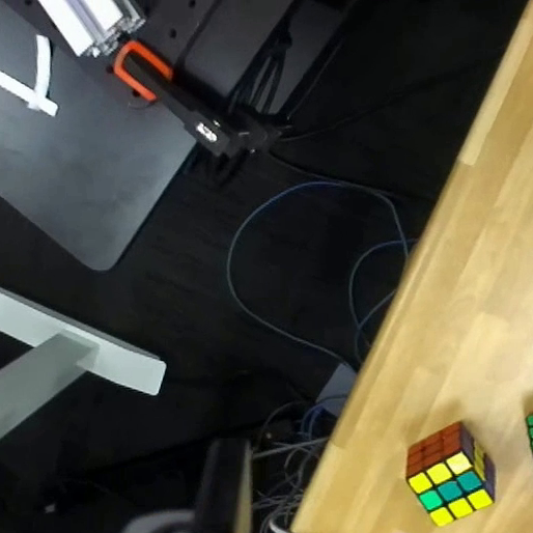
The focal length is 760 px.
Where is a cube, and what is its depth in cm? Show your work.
Position in the image: (450, 467)
Opposite edges: (429, 437), (472, 512)
Size in the image = √((472 − 429)² + (512 − 437)²) = 86 px
Actual size ≈ 7.3 cm
Depth = focal length × actual size / size in the image = 760 × 7.3 / 86 = 64.5 cm
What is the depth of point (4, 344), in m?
1.57
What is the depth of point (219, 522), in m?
0.12
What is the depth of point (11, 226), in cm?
147.1
